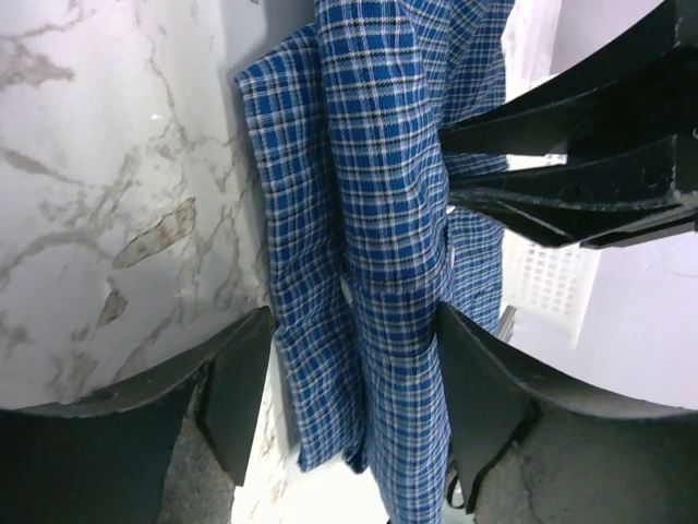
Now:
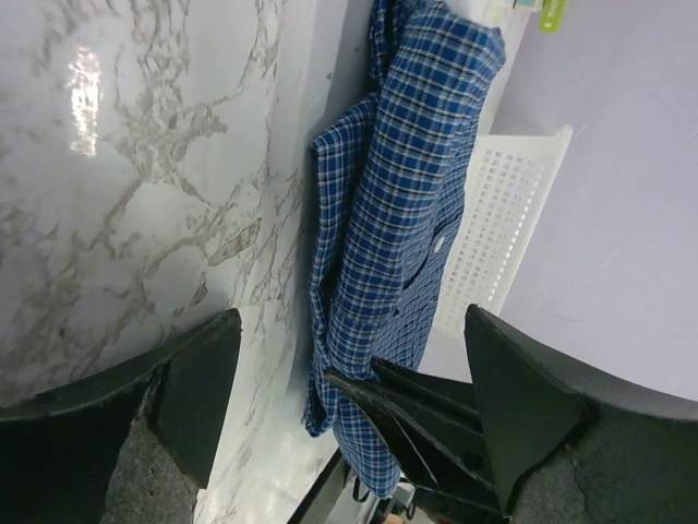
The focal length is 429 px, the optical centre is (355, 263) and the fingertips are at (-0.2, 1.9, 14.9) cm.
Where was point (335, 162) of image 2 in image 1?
[272, 100]
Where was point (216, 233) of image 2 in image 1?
[112, 223]
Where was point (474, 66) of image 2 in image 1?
out of view
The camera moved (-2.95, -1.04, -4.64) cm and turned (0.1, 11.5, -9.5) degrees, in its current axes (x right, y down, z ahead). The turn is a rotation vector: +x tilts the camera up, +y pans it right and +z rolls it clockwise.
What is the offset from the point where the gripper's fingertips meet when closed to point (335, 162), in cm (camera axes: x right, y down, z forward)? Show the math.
Same point in image 1: (272, 100)
Lens distortion: small
With the camera's turn undone = (272, 100) rotated by (-0.1, -11.5, 9.5) degrees = (209, 72)
Disparity in x = 209 - 335 = -126 px
Pixels from centre = 209 - 355 = -146 px
Depth = (focal length * move right - pixels from centre * move ahead) / disparity = (429 * (-2.95) - (-146) * (-4.64)) / (-126) = (-1265.55 - 677.44) / (-126) = -1942.99 / (-126) = 15.4 cm
Right of the camera = (x - centre x) * depth / focal length = (335 - 355) * 15.4 / 429 = -0.7 cm
Down from the camera = (y - centre y) * depth / focal length = (162 - 263) * 15.4 / 429 = -3.6 cm
Offset = (right, down, depth) - fingertips = (-0.7, -3.6, 15.4) - (-0.2, 1.9, 14.9) = (-0.5, -5.5, 0.5) cm
Would closing now pinch that exact spot? no
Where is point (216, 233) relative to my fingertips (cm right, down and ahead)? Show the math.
Same point in image 1: (112, 223)
Lens distortion: small
With the camera's turn undone = (112, 223) rotated by (-0.1, -11.5, 9.5) degrees = (-6, 164)
Disparity in x = -6 - 216 = -222 px
Pixels from centre = -6 - 355 = -361 px
Depth = (focal length * move right - pixels from centre * move ahead) / disparity = (429 * (-2.95) - (-361) * (-4.64)) / (-222) = (-1265.55 - 1675.04) / (-222) = -2940.59 / (-222) = 13.2 cm
Right of the camera = (x - centre x) * depth / focal length = (216 - 355) * 13.2 / 429 = -4.3 cm
Down from the camera = (y - centre y) * depth / focal length = (233 - 263) * 13.2 / 429 = -0.9 cm
Offset = (right, down, depth) - fingertips = (-4.3, -0.9, 13.2) - (-0.2, 1.9, 14.9) = (-4.1, -2.8, -1.7) cm
Would closing now pinch that exact spot? no
